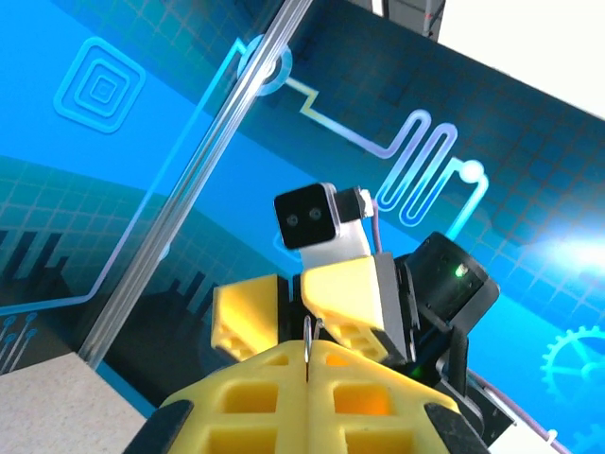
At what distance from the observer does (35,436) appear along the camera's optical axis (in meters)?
0.58

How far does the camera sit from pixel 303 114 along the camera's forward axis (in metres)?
0.74

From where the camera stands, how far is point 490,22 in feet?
7.71

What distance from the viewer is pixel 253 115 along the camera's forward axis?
30.16 inches

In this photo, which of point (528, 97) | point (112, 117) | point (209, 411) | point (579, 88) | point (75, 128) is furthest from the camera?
point (579, 88)

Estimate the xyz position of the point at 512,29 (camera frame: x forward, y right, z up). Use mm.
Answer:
(2320, 1341, 1253)

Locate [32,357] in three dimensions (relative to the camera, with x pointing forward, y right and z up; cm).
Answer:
(69.0, -51.2, -24.9)

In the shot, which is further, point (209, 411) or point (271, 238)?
point (271, 238)

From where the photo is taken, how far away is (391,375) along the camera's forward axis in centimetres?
7.2

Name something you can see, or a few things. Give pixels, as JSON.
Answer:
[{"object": "thin wire ring", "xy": [308, 331]}]

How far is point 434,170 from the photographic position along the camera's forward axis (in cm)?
66.8

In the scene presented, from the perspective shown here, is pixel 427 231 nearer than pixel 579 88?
Yes

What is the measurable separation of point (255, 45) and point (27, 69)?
1.408ft

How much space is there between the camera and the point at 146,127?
618 millimetres

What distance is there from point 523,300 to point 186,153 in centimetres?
68.2

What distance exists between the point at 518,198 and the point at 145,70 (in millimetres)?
645

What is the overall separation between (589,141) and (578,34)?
7.340 ft

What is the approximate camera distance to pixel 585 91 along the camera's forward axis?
7.612ft
